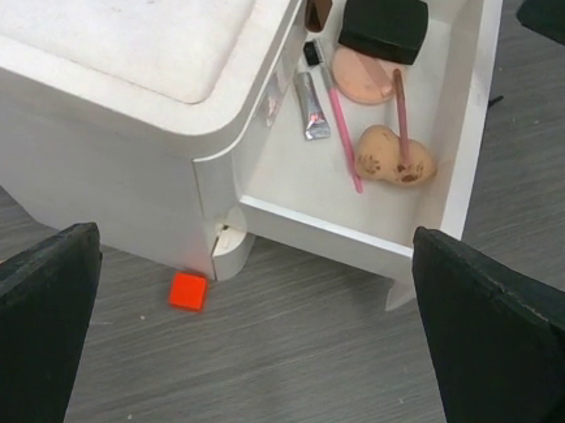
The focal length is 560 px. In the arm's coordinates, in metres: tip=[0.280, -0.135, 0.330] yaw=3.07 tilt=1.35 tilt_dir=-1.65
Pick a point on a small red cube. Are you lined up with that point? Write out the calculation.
Small red cube: pixel (189, 284)
Where the gripper would land if it went straight down: (243, 383)
Error right in the picture ≈ -0.043 m
Error up in the picture ≈ 0.068 m
Picture right, in the arm's axes = (cos(yaw), sin(yaw)) = (cos(3.07), sin(3.07)) = (-0.997, 0.072)
Picture up, in the arm's axes = (-sin(yaw), cos(yaw)) = (-0.072, -0.997)
Move = error right × picture right + error up × picture up = -0.043 × (-0.997, 0.072) + 0.068 × (-0.072, -0.997) = (0.038, -0.071) m
Target = tip + move = (0.280, -0.135) + (0.038, -0.071) = (0.318, -0.206) m
Distance to move = √(0.038² + (-0.071)²) = 0.081 m
Lined up (within 0.02 m)? 0.081 ≥ 0.02, so no
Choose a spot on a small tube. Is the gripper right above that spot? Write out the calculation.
Small tube: pixel (315, 126)
Where the gripper would land if it went straight down: (243, 383)
Error right in the picture ≈ 0.049 m
Error up in the picture ≈ 0.169 m
Picture right, in the arm's axes = (cos(yaw), sin(yaw)) = (cos(3.07), sin(3.07)) = (-0.997, 0.072)
Picture up, in the arm's axes = (-sin(yaw), cos(yaw)) = (-0.072, -0.997)
Move = error right × picture right + error up × picture up = 0.049 × (-0.997, 0.072) + 0.169 × (-0.072, -0.997) = (-0.061, -0.165) m
Target = tip + move = (0.280, -0.135) + (-0.061, -0.165) = (0.219, -0.300) m
Distance to move = √((-0.061)² + (-0.165)²) = 0.176 m
Lined up (within 0.02 m)? 0.176 ≥ 0.02, so no
